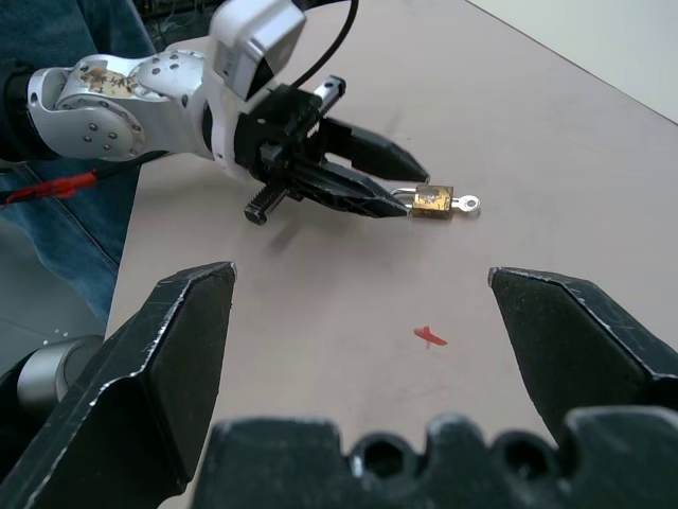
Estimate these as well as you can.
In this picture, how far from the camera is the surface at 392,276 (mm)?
approx. 230 mm
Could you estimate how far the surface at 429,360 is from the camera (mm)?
approx. 194 mm
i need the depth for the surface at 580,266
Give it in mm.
approx. 217 mm
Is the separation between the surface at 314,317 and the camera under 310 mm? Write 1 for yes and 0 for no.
1
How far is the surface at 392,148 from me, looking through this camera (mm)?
approx. 243 mm
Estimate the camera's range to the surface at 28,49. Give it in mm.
approx. 436 mm
